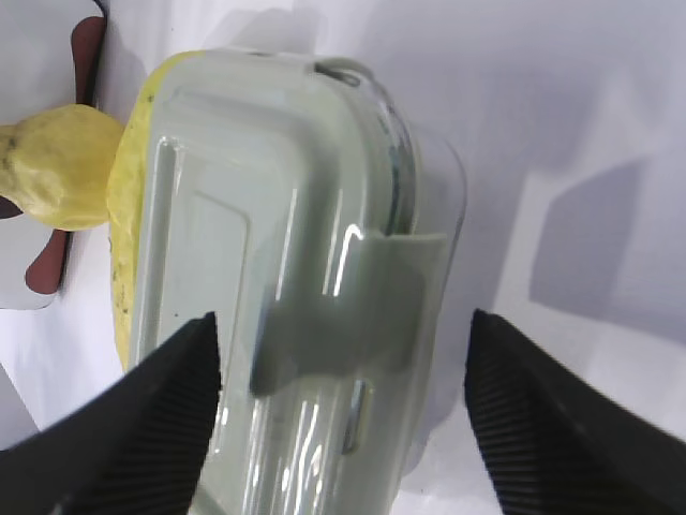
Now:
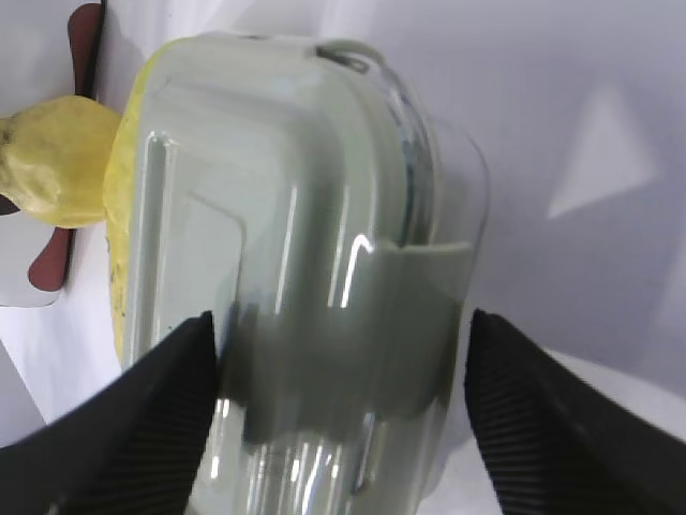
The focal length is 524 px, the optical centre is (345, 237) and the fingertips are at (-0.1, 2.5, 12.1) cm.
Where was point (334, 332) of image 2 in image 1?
[329, 308]
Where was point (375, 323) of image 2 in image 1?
[365, 300]
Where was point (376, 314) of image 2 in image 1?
[366, 292]
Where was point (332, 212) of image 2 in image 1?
[328, 206]
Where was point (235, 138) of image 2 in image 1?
[240, 141]
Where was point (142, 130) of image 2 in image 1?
[152, 136]
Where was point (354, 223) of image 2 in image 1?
[347, 215]
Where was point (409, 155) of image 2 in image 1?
[395, 157]
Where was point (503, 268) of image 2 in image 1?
[479, 258]
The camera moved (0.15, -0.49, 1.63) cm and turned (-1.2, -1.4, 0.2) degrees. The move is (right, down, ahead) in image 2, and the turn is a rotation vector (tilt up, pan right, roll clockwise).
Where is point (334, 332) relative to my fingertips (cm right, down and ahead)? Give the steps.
In image 1: (329, 308)
Lens distortion: small
Without the rotation = (329, 308) rotated by (1.2, 1.4, -0.2) degrees = (342, 297)
Parallax in y = 297 - 332 = -35 px
Pixels from centre = 297 - 237 = 60 px
Depth = (focal length · move down - pixels from centre · move ahead) / parallax = (524 · (-0.49) - 60 · 1.63) / (-35) = (-256.76 - 97.8) / (-35) = -354.56 / (-35) = 10.1 cm
Right of the camera = (x - centre x) · depth / focal length = (334 - 345) · 10.1 / 524 = -0.2 cm
Down from the camera = (y - centre y) · depth / focal length = (332 - 237) · 10.1 / 524 = 1.8 cm
From the fingertips = (right, down, depth) - fingertips = (-0.2, 1.8, 10.1) - (-0.1, 2.5, 12.1) = (-0.1, -0.7, -2.0) cm
Is that point where the fingertips would close? maybe
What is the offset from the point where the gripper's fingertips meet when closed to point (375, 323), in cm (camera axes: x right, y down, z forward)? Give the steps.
In image 1: (365, 300)
Lens distortion: small
Without the rotation = (365, 300) rotated by (1.2, 1.4, -0.2) degrees = (378, 289)
Parallax in y = 289 - 323 = -34 px
Pixels from centre = 289 - 237 = 52 px
Depth = (focal length · move down - pixels from centre · move ahead) / parallax = (524 · (-0.49) - 52 · 1.63) / (-34) = (-256.76 - 84.76) / (-34) = -341.52 / (-34) = 10.0 cm
Right of the camera = (x - centre x) · depth / focal length = (375 - 345) · 10.0 / 524 = 0.6 cm
Down from the camera = (y - centre y) · depth / focal length = (323 - 237) · 10.0 / 524 = 1.6 cm
From the fingertips = (right, down, depth) - fingertips = (0.6, 1.6, 10.0) - (-0.1, 2.5, 12.1) = (0.7, -0.9, -2.1) cm
Is that point where the fingertips would close? maybe
